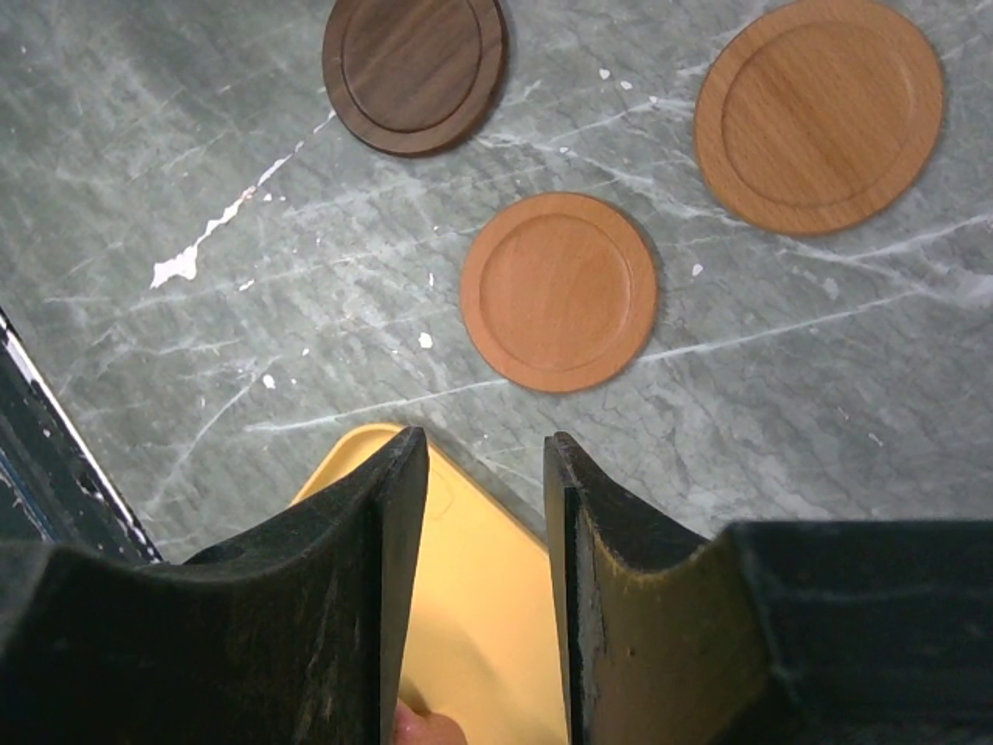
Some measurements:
(1) Which side would I find the brown coaster at (x=818, y=107) on relative to my fingers, left or right?
Solution: right
(2) Tool tip moves 6.8 cm along its heading. Still short of the brown coaster at (x=818, y=107) afterwards? Write 1 for yes and 0 for no.
Solution: 1
